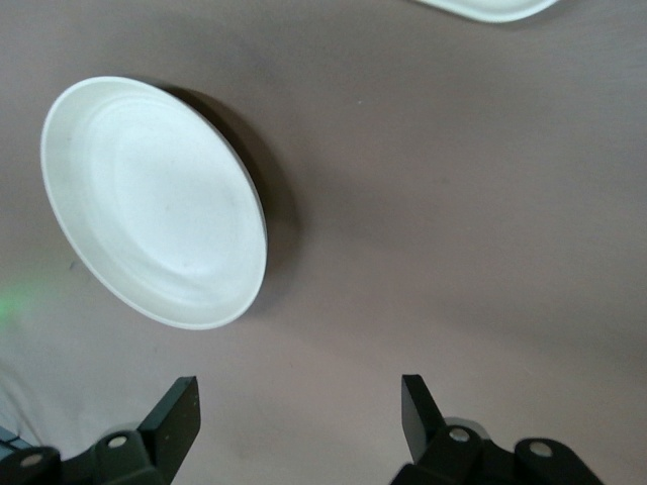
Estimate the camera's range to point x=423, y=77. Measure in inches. Looks like 8.1 in.
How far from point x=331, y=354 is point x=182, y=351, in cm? About 16.9 cm, straight-line.
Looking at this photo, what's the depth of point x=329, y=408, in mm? That's 355 mm.
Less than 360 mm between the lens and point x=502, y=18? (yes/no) yes
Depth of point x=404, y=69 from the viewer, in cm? 20.8 cm, roughly.
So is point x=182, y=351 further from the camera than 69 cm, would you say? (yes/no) no
